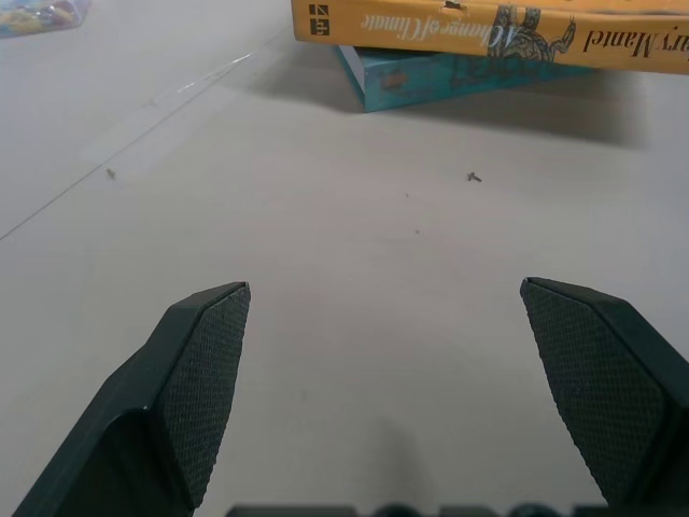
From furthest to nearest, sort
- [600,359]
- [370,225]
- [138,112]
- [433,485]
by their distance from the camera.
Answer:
[138,112] → [370,225] → [433,485] → [600,359]

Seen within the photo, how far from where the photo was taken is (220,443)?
0.08m

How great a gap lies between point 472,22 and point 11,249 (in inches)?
9.97

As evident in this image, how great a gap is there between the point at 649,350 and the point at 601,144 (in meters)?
0.20

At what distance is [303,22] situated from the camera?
23.7 cm

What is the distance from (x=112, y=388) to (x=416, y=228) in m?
0.15

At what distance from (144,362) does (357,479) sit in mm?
89

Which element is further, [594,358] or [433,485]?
[433,485]

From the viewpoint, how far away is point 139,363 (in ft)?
0.21

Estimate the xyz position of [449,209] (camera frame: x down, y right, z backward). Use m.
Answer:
(-0.024, 0.049, -0.199)

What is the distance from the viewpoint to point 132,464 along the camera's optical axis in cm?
5.9

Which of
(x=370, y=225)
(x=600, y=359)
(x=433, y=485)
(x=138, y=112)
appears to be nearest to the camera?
(x=600, y=359)

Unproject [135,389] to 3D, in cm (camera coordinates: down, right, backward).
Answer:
(1.9, -3.0, -6.1)

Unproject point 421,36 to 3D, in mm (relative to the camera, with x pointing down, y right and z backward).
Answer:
(-121, 41, -226)

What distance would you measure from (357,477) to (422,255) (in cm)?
9.2

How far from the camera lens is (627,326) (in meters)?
0.07

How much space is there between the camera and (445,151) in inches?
8.80

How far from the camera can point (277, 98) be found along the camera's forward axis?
0.27 meters

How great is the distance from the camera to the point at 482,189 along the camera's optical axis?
20.6 centimetres

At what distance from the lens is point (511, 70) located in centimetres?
25.2

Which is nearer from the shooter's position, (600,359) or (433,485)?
(600,359)

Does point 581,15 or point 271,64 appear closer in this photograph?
point 581,15

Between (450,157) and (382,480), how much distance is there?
0.16 m
